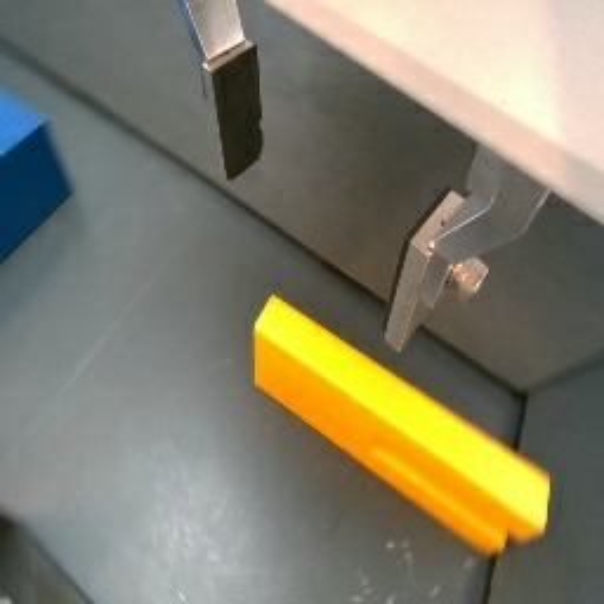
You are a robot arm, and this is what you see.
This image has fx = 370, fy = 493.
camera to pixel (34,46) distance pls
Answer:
About 36.4cm
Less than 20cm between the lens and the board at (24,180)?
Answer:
No
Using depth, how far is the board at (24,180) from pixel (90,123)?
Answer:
About 9.8cm
